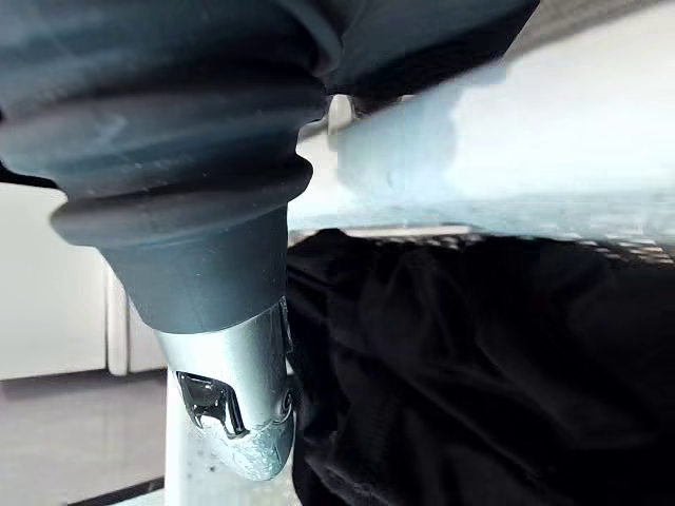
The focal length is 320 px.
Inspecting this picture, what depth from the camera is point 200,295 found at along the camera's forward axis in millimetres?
62

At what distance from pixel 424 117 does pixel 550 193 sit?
0.108ft

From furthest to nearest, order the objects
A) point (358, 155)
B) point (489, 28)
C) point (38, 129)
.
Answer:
point (358, 155)
point (489, 28)
point (38, 129)

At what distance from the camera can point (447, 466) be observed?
11.4 centimetres

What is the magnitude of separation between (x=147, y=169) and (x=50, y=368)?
430 millimetres

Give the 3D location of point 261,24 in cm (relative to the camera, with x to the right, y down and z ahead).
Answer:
(-0.9, -3.1, 4.2)

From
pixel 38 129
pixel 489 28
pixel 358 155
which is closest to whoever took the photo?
pixel 38 129

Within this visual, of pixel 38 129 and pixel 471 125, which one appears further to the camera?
pixel 471 125

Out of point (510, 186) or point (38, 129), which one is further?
point (510, 186)

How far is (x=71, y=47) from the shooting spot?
3.5cm

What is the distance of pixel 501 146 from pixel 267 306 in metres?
0.060

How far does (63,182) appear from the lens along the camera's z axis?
0.047 m

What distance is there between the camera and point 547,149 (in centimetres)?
6.1

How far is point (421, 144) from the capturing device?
8.0 centimetres

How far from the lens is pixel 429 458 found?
11.7cm

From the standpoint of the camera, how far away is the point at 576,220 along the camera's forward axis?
0.079m

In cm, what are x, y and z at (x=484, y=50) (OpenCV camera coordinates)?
(3.5, -4.8, 7.3)

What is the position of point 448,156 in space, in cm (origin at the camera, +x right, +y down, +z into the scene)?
(2.8, -2.6, 7.6)

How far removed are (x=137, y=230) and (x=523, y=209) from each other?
0.271 ft

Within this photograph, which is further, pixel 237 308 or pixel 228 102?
pixel 237 308

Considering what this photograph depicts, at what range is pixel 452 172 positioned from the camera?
3.05 inches

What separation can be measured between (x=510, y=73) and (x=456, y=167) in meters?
0.021

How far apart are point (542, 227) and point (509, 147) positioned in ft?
0.127
